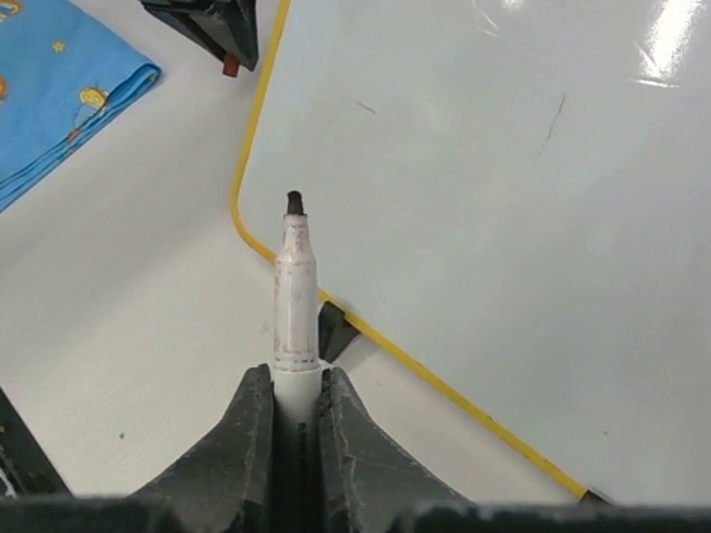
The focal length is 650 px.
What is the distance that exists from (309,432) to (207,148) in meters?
0.389

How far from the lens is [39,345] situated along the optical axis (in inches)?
15.66

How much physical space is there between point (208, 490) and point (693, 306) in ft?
0.759

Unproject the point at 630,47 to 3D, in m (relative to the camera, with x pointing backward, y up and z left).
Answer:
(-0.250, 0.080, -0.100)

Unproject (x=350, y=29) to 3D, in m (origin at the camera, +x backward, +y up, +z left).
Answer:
(-0.318, 0.113, 0.003)

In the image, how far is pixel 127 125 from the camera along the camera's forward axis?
19.50 inches

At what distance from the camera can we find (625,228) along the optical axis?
26.5cm

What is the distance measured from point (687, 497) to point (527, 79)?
18.3 cm

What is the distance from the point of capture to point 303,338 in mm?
122

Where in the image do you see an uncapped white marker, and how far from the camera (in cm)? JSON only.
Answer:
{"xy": [294, 297], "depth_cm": 12.1}

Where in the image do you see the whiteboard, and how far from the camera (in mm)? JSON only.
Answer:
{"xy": [651, 214], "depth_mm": 258}

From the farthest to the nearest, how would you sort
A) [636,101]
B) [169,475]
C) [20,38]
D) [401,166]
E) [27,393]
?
1. [20,38]
2. [27,393]
3. [401,166]
4. [636,101]
5. [169,475]

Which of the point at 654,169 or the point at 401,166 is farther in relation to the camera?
the point at 401,166

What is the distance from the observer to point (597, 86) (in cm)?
26.0

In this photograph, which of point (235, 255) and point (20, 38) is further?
point (20, 38)

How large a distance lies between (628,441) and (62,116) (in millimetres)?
450

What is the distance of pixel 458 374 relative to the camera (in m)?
0.322

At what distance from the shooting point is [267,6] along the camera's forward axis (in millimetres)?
553

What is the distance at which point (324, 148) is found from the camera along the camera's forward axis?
1.119 feet
